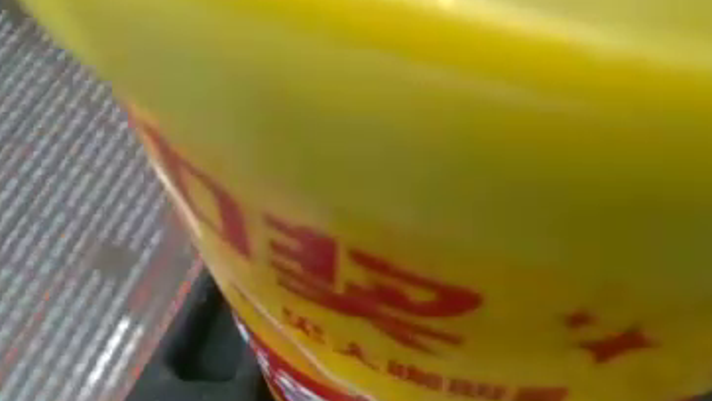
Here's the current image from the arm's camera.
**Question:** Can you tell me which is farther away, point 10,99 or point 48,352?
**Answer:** point 10,99

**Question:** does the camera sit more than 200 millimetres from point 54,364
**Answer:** Yes.

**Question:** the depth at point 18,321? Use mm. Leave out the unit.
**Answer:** 397

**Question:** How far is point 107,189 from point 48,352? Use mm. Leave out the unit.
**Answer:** 107

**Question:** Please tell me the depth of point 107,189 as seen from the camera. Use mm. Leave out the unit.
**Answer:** 425

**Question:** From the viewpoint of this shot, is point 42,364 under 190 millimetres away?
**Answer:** No.

